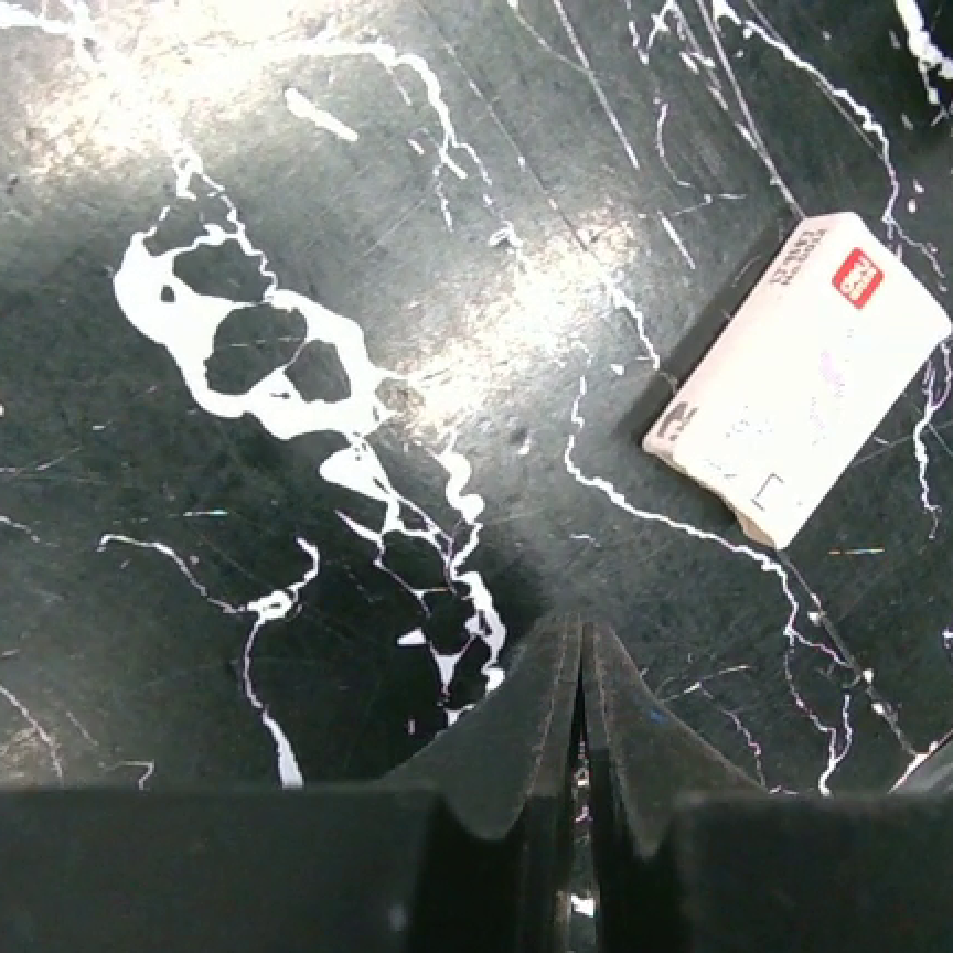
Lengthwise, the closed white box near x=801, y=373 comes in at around 5 centimeters.
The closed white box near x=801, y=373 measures 3 centimeters across.
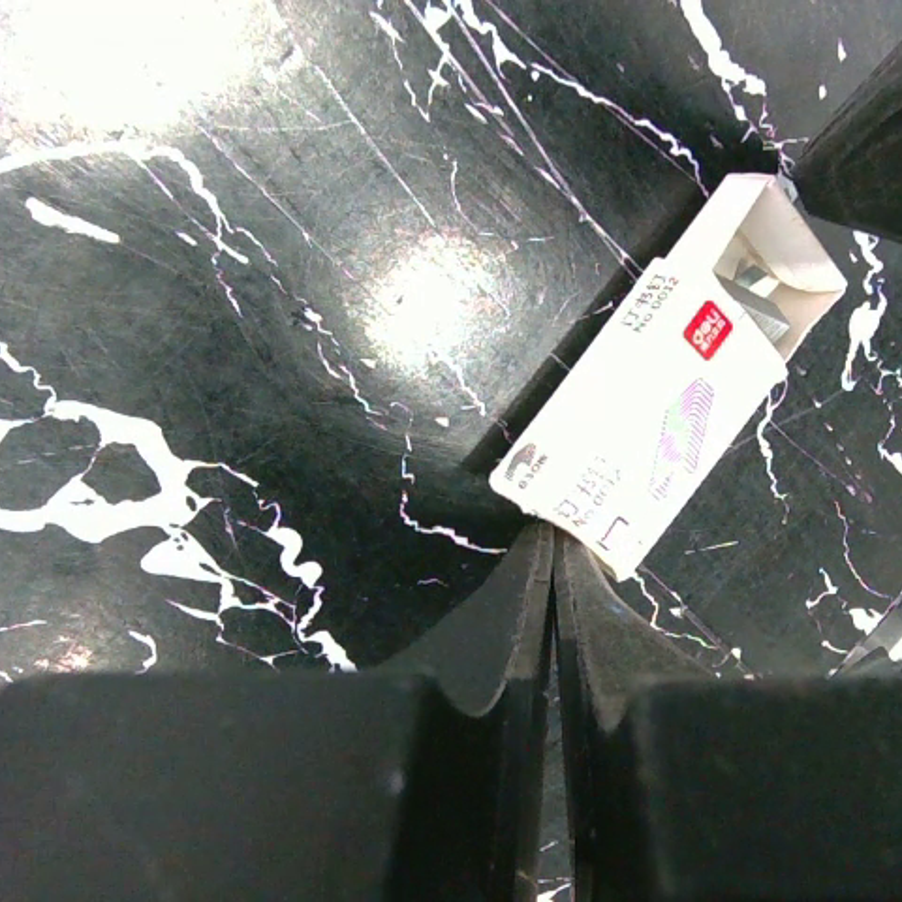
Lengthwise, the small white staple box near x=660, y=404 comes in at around 7 centimeters.
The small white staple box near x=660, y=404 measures 3 centimeters across.
